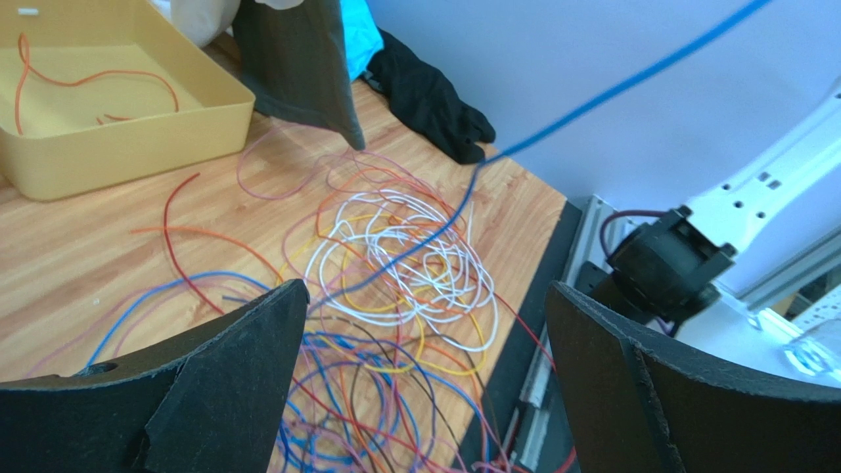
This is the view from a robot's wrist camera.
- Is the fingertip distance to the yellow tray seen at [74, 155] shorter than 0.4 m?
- yes
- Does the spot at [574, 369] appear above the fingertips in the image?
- no
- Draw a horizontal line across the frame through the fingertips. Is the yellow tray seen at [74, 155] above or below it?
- above
